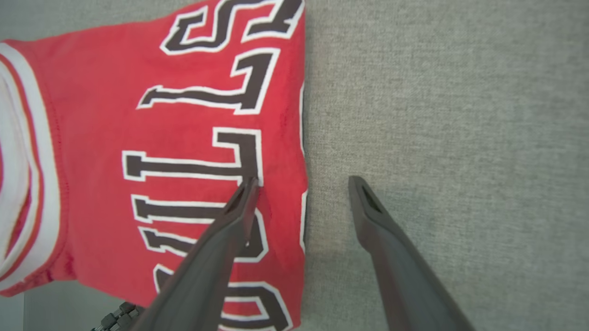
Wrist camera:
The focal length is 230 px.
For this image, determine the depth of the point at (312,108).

11.5 cm

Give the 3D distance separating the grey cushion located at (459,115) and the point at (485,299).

8.3 cm

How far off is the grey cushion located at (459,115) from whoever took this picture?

9.8 cm

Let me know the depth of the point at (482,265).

9.6 cm

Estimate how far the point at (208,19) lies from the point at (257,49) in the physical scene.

3.3 cm

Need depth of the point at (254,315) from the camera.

10.3 cm

